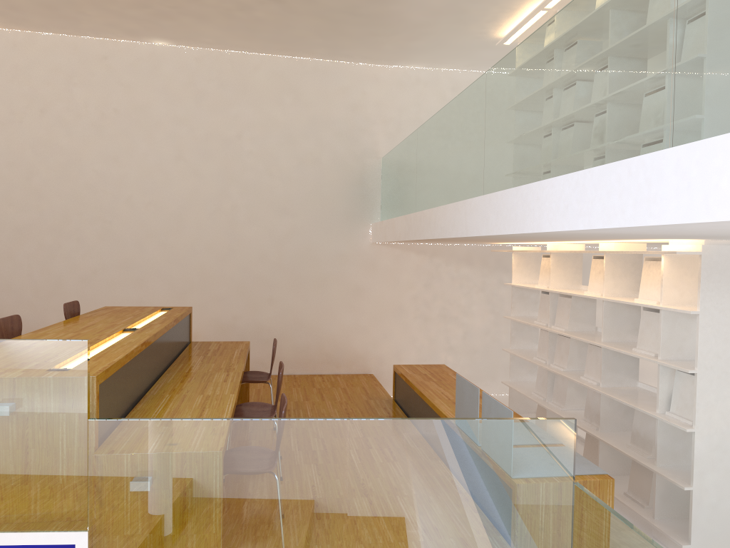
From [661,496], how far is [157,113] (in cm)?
606

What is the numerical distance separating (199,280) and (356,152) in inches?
91.5

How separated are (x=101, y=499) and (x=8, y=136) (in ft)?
18.5

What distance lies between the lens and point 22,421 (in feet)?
8.22

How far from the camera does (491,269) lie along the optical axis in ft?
25.1

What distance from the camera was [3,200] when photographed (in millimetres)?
6827

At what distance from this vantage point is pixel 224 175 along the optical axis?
23.5ft

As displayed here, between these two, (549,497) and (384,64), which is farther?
(384,64)

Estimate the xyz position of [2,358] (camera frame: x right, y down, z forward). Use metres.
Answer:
(-1.43, 0.33, 2.49)

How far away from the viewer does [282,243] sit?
23.9ft

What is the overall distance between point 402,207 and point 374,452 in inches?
152

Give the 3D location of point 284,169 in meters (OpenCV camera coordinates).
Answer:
(-0.93, -1.20, 7.24)

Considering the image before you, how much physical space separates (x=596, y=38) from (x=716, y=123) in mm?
847

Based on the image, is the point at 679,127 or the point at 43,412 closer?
the point at 679,127

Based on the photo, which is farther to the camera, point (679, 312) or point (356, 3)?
point (356, 3)

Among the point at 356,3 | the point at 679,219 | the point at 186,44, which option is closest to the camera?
the point at 679,219

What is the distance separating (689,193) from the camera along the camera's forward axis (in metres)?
1.75

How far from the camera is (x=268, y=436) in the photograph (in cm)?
257

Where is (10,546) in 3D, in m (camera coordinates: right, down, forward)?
(-1.56, 1.20, 2.78)

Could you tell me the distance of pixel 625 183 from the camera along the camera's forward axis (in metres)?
2.07

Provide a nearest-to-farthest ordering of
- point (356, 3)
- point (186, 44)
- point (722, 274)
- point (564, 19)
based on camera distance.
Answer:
point (564, 19) < point (722, 274) < point (356, 3) < point (186, 44)

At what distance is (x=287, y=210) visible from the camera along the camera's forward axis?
727cm

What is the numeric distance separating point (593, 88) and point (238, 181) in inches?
206
